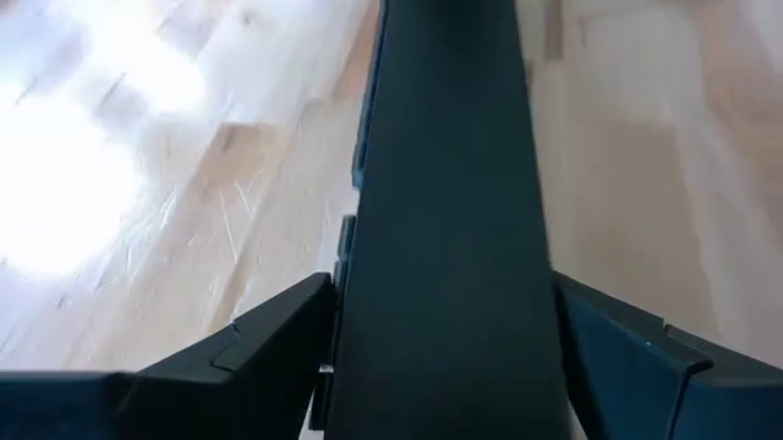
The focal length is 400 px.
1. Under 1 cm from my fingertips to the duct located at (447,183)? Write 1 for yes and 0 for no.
0
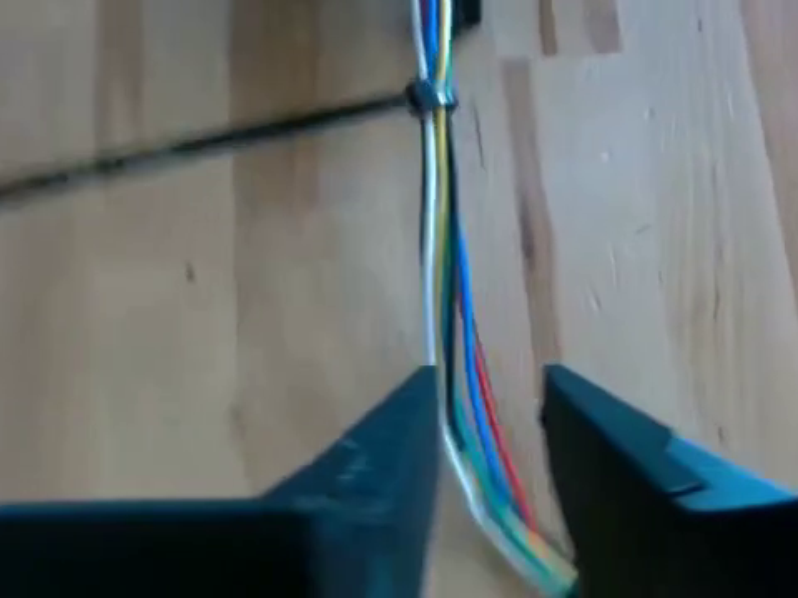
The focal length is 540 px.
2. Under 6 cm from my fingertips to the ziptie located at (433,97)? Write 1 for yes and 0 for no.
0
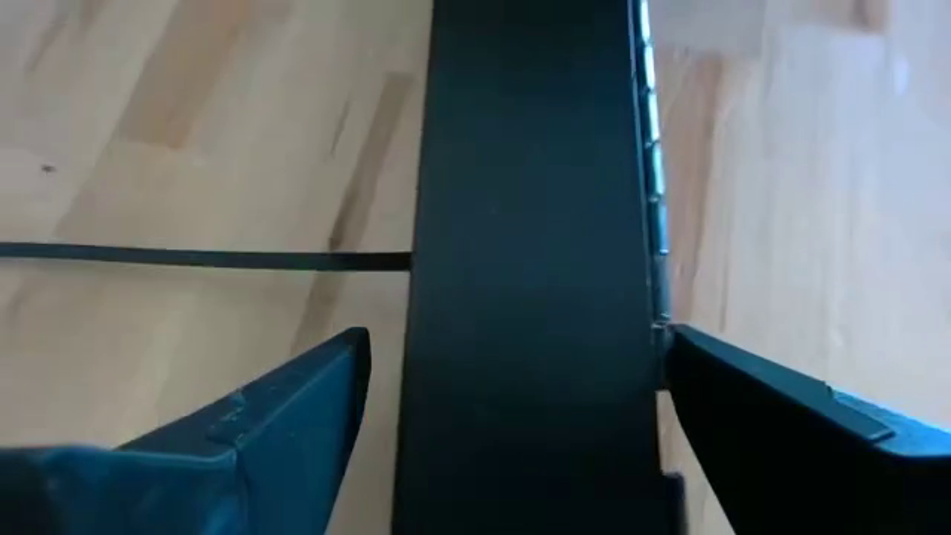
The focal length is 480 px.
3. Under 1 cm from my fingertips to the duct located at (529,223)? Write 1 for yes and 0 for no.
0
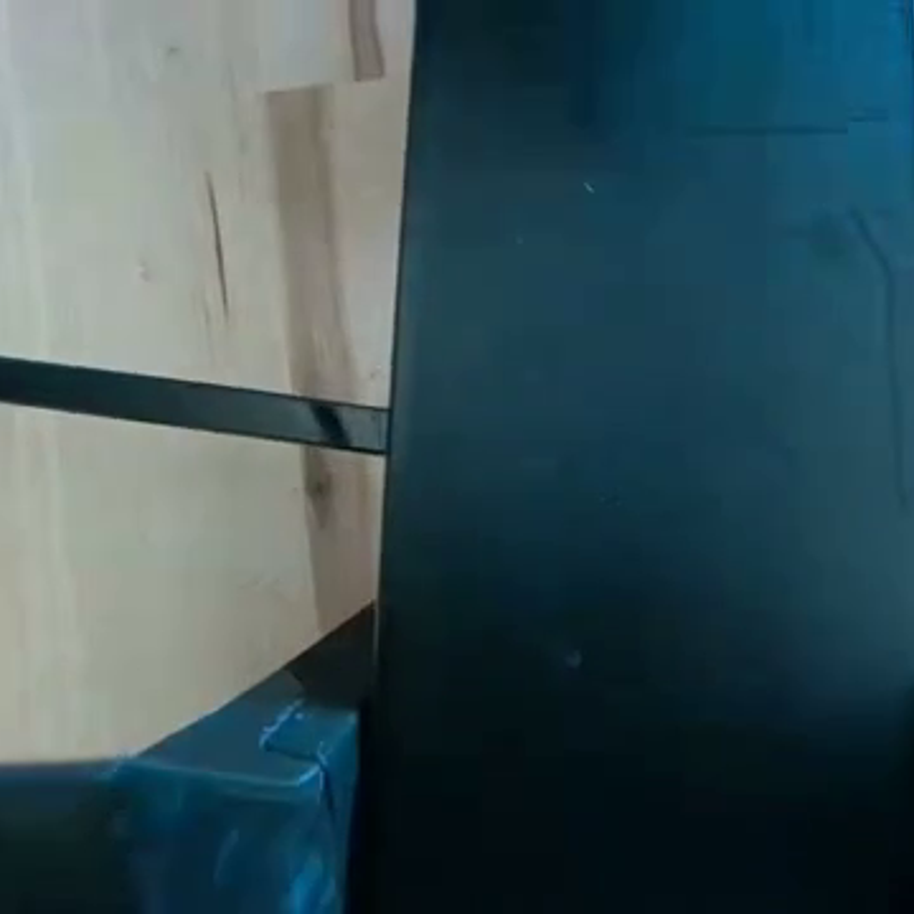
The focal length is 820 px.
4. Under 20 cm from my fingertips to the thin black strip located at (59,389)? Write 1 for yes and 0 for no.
1
